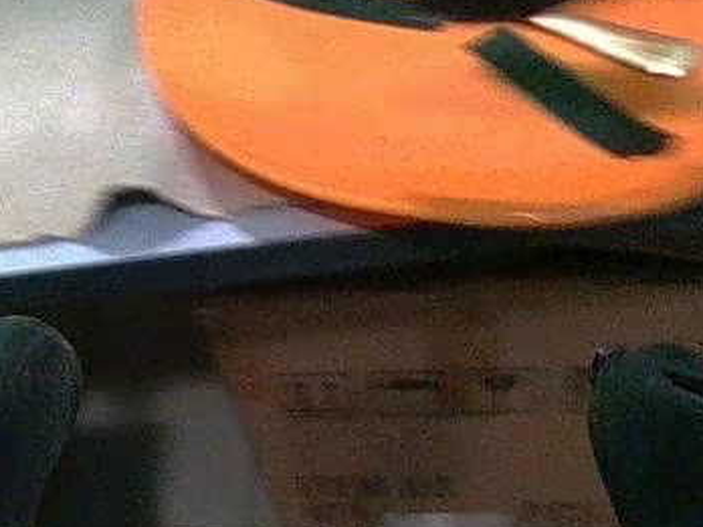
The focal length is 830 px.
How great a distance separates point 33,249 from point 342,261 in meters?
0.10

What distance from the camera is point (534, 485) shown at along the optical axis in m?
0.60

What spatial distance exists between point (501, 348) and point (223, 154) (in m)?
0.28

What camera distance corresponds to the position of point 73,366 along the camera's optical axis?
0.10 metres

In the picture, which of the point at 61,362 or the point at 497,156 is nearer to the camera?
the point at 61,362

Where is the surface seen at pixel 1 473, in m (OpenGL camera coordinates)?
(-0.033, -0.020, -0.074)

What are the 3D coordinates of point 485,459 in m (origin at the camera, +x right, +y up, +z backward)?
(0.092, -0.136, -0.577)

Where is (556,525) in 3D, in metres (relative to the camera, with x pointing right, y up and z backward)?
(0.161, -0.209, -0.666)

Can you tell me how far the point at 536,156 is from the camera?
243 mm

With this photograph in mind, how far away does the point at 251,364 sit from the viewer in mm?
514

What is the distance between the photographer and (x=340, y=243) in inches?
9.63

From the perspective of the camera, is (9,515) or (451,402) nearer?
(9,515)

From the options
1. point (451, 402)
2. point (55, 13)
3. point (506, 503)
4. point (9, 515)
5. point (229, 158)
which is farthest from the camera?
point (506, 503)

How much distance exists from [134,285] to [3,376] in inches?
7.33

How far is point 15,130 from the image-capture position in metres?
0.30

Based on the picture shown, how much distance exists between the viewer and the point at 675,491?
8.3cm

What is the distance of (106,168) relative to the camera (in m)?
0.28

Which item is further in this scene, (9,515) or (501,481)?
(501,481)

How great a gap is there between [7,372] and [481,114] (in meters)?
0.21

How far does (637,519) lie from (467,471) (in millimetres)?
518

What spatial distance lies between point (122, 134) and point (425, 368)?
0.898 ft

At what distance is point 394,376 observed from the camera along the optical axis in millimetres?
511

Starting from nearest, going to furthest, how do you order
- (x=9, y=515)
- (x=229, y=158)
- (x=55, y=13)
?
(x=9, y=515) → (x=229, y=158) → (x=55, y=13)
